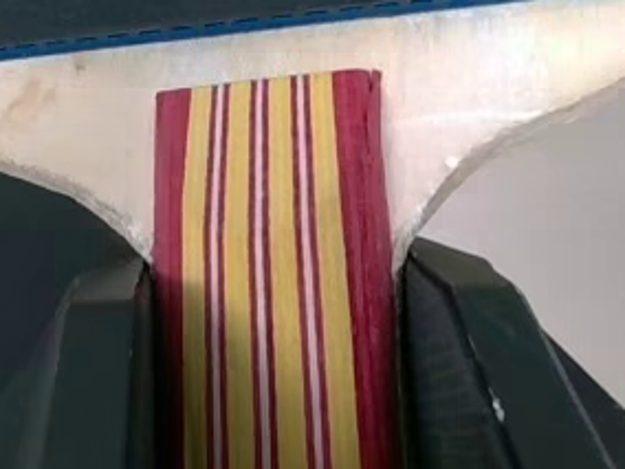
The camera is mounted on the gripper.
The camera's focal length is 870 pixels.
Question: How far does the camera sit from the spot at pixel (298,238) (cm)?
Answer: Around 8.7 centimetres.

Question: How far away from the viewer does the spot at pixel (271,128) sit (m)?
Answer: About 0.093 metres.

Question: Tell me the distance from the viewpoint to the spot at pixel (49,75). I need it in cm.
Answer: It's roughly 10.4 centimetres from the lens.

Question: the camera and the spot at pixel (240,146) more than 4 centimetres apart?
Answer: Yes.

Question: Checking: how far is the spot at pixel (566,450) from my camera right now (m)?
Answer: Close to 0.068 metres.

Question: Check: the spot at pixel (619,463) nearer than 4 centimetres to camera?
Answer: No.

